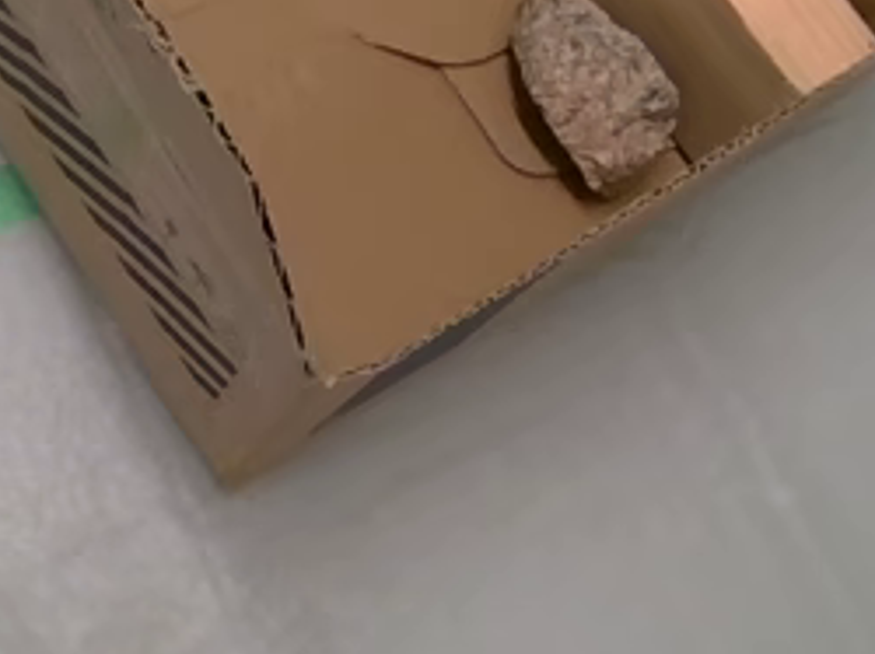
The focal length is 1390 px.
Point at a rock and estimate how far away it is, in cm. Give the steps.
Pixel: (600, 85)
Endpoints: (539, 113), (642, 47)
Apparent span = sqrt((642 - 539)**2 + (113 - 47)**2) = 122 px
True span ~ 4.0 cm
Distance = focal length * true span / apparent span = 1390 * 4.0 / 122 = 45.6 cm
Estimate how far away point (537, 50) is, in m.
0.439
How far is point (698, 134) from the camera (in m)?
0.448
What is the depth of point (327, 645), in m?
0.380
